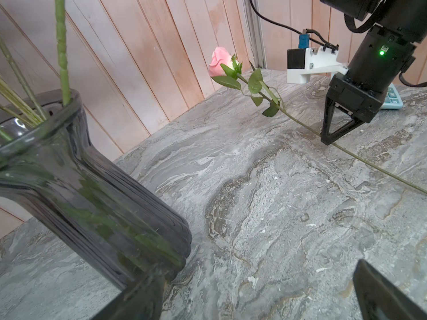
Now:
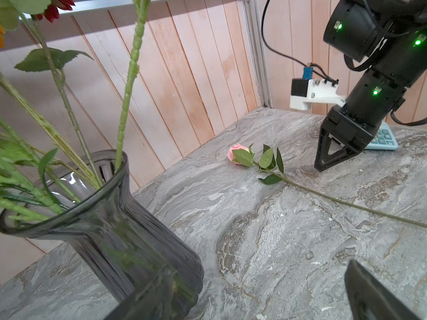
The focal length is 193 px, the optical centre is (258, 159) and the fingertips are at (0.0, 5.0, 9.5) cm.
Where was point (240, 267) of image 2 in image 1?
[231, 230]
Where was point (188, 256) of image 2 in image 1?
[174, 221]
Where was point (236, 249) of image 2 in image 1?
[226, 213]
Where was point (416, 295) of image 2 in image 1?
[417, 254]
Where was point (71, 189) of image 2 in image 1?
[11, 136]
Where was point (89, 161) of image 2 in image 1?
[35, 105]
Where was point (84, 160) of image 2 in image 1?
[29, 104]
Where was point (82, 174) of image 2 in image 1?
[27, 120]
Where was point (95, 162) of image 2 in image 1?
[44, 106]
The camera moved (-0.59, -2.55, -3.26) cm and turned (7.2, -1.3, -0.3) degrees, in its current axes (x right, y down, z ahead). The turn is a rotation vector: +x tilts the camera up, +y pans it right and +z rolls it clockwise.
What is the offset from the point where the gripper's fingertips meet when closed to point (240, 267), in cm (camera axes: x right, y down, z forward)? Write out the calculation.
Match in image 1: (231, 230)
Lens distortion: small
Without the rotation = (231, 230) rotated by (-7.2, 1.3, 0.3) degrees = (234, 259)
Parallax in y = 259 - 267 = -8 px, too small to triangulate
Estimated depth: about 30.5 cm
Right of the camera: about -2.8 cm
Down from the camera: about 15.9 cm
From the fingertips = (right, down, depth) - fingertips = (-2.8, 15.9, 30.5) - (0.0, 5.0, 9.5) = (-2.8, 10.9, 21.0) cm
Between the fingers? no
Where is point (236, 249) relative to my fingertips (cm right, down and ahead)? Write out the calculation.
Match in image 1: (226, 213)
Lens distortion: small
Without the rotation = (226, 213) rotated by (-7.2, 1.3, 0.3) degrees = (229, 240)
Parallax in y = 240 - 249 = -9 px, too small to triangulate
Estimated depth: about 32.9 cm
Right of the camera: about -3.8 cm
Down from the camera: about 14.3 cm
From the fingertips = (right, down, depth) - fingertips = (-3.8, 14.3, 32.9) - (0.0, 5.0, 9.5) = (-3.8, 9.3, 23.4) cm
Between the fingers? no
